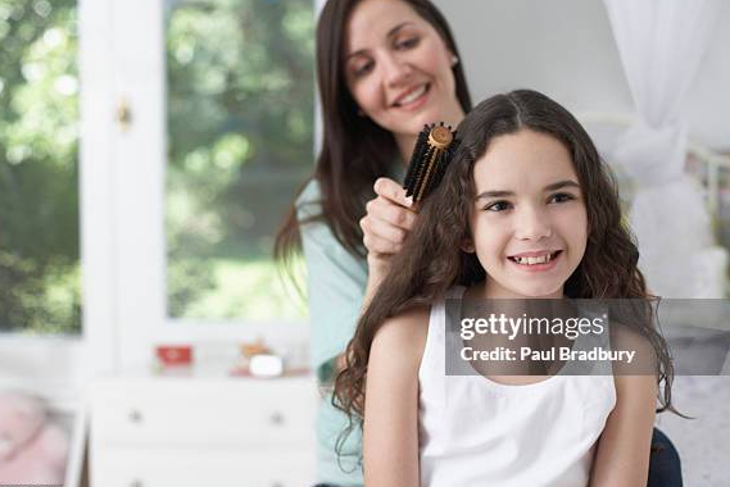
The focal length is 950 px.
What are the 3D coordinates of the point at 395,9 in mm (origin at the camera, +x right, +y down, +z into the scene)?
(47, -357, 1447)

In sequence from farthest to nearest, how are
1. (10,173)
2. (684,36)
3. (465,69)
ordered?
1. (10,173)
2. (465,69)
3. (684,36)

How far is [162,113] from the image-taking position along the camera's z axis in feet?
8.70

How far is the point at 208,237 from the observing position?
2.70 meters

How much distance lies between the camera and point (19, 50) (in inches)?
110

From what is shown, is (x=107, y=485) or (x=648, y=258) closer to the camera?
(x=648, y=258)

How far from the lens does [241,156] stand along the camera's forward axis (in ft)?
8.81

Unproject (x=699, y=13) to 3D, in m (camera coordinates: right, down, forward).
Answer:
(0.42, -0.29, 1.18)

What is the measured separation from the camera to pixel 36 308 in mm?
2880

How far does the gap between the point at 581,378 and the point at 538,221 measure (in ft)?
0.60

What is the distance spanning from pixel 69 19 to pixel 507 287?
209 cm

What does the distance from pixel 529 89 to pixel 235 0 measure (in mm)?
1687

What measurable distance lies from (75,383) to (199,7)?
1175 millimetres

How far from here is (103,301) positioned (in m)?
2.70

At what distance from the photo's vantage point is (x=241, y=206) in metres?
2.69

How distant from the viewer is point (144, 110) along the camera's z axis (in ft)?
8.72

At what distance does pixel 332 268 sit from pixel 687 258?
516mm

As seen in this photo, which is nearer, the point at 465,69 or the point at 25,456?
the point at 465,69

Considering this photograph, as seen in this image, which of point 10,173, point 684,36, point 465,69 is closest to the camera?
point 684,36

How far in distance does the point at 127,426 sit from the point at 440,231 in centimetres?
152

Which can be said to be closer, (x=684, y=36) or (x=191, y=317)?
(x=684, y=36)

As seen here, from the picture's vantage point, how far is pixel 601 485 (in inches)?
39.4

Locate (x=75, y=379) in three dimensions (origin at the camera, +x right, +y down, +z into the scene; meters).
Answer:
(-0.87, 0.41, 2.86)
